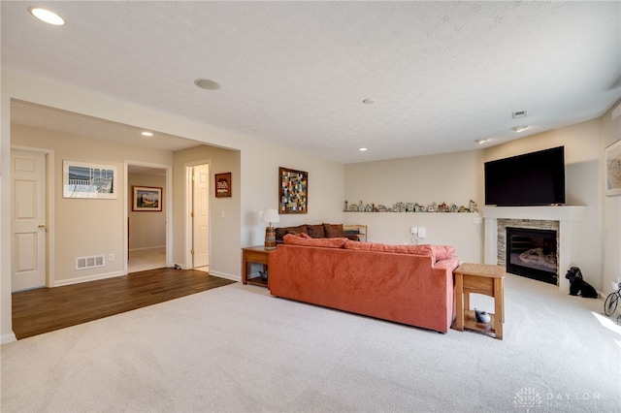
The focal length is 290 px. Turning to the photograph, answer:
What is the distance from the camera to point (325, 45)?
207cm

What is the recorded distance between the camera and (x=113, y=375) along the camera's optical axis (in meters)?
2.00

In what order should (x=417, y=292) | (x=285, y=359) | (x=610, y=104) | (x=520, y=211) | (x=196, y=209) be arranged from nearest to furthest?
(x=285, y=359) → (x=417, y=292) → (x=610, y=104) → (x=520, y=211) → (x=196, y=209)

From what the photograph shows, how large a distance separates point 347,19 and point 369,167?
533cm

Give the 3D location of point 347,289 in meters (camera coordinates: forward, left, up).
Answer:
(3.15, -0.41, -0.91)

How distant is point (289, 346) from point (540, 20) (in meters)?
2.95

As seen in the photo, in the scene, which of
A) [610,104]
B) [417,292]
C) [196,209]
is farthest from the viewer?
[196,209]

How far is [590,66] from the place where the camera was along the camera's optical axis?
7.86ft

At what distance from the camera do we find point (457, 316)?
9.15 feet

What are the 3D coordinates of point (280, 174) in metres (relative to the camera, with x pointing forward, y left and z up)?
(5.35, 0.55, 0.59)

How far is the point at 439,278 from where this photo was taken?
2633 millimetres

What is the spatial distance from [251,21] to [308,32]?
372mm

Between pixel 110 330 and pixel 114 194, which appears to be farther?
pixel 114 194

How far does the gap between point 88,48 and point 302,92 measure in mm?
1755

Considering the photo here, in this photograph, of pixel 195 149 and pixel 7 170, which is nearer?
pixel 7 170

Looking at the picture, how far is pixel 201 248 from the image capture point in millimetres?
5816

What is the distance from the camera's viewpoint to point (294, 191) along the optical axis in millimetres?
5688

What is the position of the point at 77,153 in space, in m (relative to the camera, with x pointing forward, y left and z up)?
(4.55, 3.71, 0.84)

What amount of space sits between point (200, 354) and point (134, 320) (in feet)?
3.82

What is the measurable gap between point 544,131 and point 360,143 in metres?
2.83

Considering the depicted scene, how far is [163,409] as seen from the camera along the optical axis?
5.48ft

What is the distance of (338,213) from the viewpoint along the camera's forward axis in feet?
23.5
